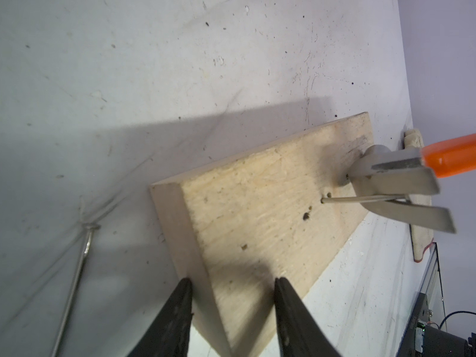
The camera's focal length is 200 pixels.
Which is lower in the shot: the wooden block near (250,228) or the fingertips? In the shot, the fingertips appear lower than the wooden block near (250,228).
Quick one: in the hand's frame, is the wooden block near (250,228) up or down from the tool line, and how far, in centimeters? Move the gripper 2.7 centimeters up.
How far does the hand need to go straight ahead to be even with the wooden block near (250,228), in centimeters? 0.9 centimeters or so.
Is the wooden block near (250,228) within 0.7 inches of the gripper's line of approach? No
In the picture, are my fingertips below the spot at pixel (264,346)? No.
